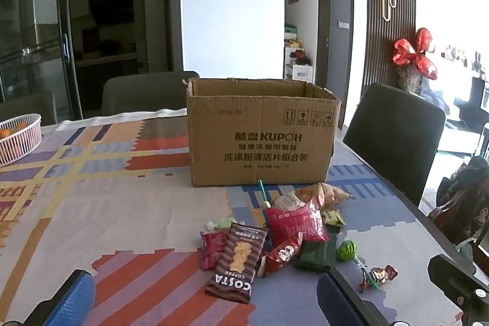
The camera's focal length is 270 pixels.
> If a robot planned a grasp for the cardboard box at (251, 129) assuming it was the size of the brown Costa snack packet at (231, 281), would it overestimate or underestimate the object's width?
underestimate
> Suppose you set the brown Costa snack packet at (231, 281) and the cardboard box at (251, 129) one over the other. Which one could fully conceal the other beneath it, the cardboard box at (251, 129) or the brown Costa snack packet at (231, 281)?
the cardboard box
